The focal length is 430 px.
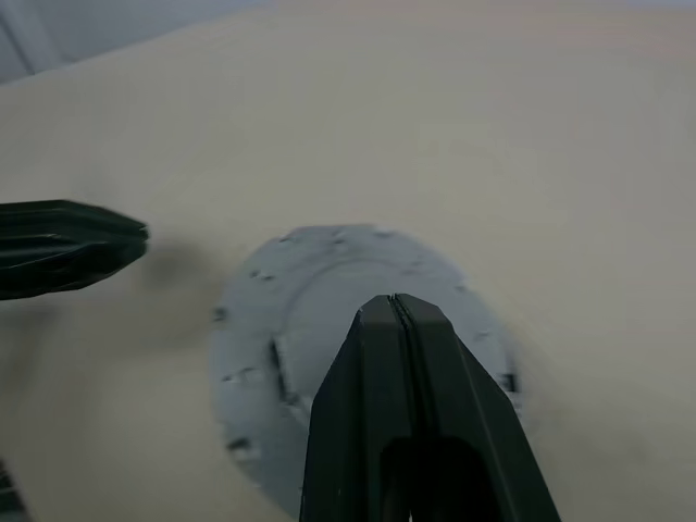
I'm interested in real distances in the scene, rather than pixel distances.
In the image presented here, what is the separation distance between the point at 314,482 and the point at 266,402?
1.71 inches

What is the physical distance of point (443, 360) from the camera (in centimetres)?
6.7

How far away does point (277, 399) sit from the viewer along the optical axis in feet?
0.303

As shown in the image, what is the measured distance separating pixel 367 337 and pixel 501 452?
0.026 metres

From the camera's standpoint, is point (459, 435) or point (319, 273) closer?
point (459, 435)

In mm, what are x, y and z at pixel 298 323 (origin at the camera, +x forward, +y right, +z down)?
(106, -11, 15)

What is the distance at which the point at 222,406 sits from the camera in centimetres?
10.4

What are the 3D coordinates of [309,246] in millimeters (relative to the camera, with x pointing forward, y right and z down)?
(127, -10, -5)

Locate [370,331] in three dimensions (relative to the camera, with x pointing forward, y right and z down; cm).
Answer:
(7.3, 0.4, 1.2)

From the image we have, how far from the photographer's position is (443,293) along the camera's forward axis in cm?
12.4

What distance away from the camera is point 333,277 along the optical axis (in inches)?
4.72

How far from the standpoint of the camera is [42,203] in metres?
0.160

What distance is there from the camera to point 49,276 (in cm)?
15.6

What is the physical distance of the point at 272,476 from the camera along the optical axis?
0.291 ft

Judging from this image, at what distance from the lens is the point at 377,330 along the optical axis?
7.3 centimetres

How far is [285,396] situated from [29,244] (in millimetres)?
121

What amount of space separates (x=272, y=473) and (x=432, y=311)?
0.154 ft

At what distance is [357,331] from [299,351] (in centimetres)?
2.6

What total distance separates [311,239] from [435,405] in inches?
3.05
